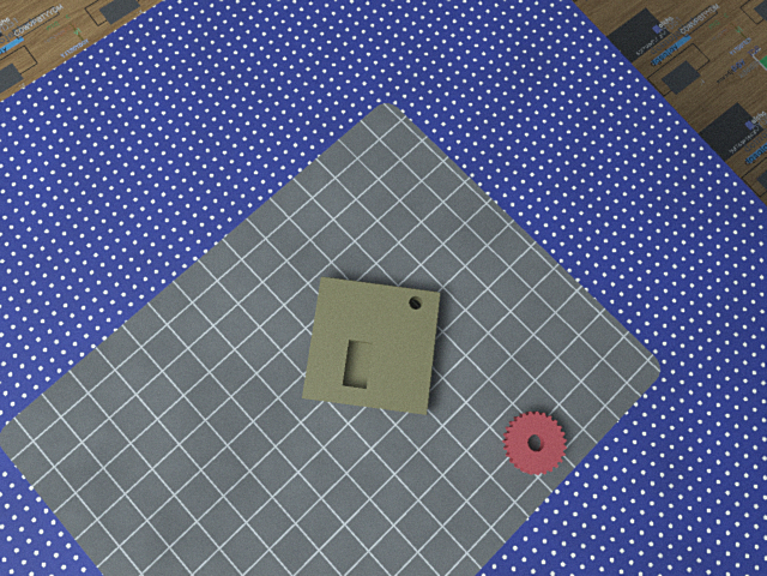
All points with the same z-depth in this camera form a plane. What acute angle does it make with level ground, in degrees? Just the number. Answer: 12
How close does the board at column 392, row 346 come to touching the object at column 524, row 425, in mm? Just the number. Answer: 57
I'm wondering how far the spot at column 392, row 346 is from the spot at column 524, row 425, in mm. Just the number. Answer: 108
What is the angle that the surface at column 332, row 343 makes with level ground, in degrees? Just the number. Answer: 0
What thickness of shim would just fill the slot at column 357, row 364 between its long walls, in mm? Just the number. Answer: 17
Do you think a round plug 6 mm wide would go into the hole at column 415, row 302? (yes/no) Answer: yes
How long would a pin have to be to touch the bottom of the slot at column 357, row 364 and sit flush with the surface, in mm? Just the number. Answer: 8
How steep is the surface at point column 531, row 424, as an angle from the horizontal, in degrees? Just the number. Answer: 0
